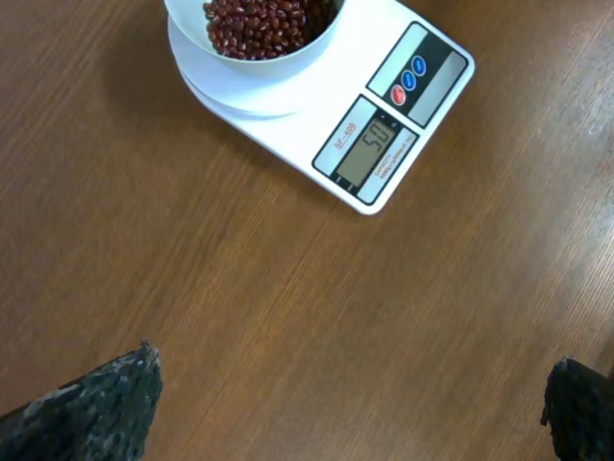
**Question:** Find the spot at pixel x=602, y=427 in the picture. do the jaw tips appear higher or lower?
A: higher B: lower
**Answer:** A: higher

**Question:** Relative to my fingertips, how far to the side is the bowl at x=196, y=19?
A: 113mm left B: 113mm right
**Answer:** A: 113mm left

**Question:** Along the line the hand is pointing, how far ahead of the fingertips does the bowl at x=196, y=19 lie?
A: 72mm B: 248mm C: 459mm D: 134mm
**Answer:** B: 248mm

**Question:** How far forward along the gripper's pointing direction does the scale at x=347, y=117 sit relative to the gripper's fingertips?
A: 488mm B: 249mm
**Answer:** B: 249mm

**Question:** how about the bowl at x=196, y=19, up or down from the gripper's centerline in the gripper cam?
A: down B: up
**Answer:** B: up

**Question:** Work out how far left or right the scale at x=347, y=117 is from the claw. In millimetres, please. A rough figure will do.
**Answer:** 10mm left.

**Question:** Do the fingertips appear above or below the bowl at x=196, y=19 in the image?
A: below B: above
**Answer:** A: below

